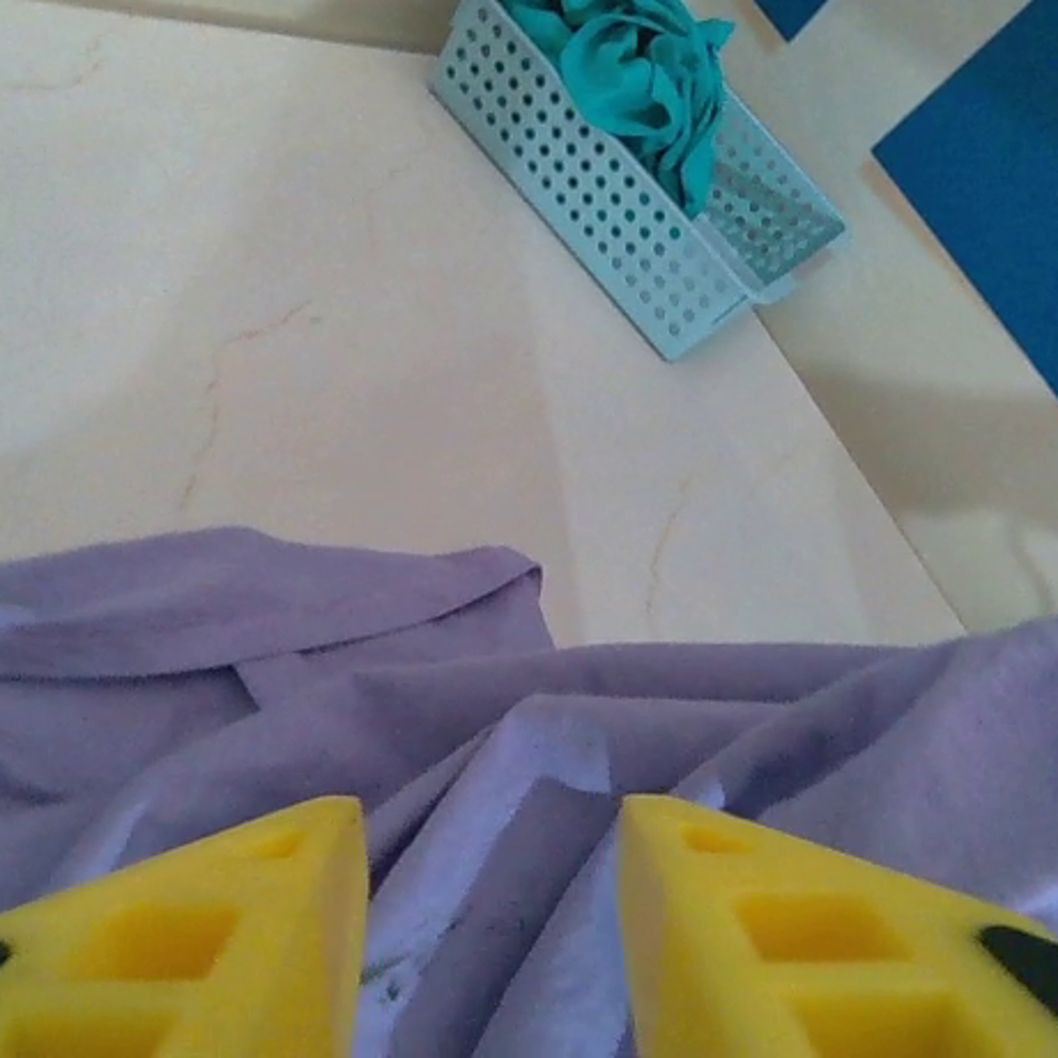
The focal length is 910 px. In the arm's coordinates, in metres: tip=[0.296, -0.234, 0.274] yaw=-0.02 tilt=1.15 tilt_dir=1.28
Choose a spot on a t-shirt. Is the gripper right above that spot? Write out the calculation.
T-shirt: at (157, 647)
Spot straight below the gripper: (62, 1050)
Gap right in the image ≈ -0.002 m
Gap up in the image ≈ 0.126 m
Image right, in the arm's axes = (cos(yaw), sin(yaw)) = (cos(-0.02), sin(-0.02)) = (1.000, -0.020)
Image up, in the arm's axes = (-sin(yaw), cos(yaw)) = (0.020, 1.000)
Move = gap right × image right + gap up × image up = -0.002 × (1.000, -0.020) + 0.126 × (0.020, 1.000) = (0.001, 0.126) m
Goal = tip + move = (0.296, -0.234) + (0.001, 0.126) = (0.297, -0.108) m
Distance to move = √(0.001² + 0.126²) = 0.126 m
Lined up (within 0.02 m)? 0.126 ≥ 0.02, so no
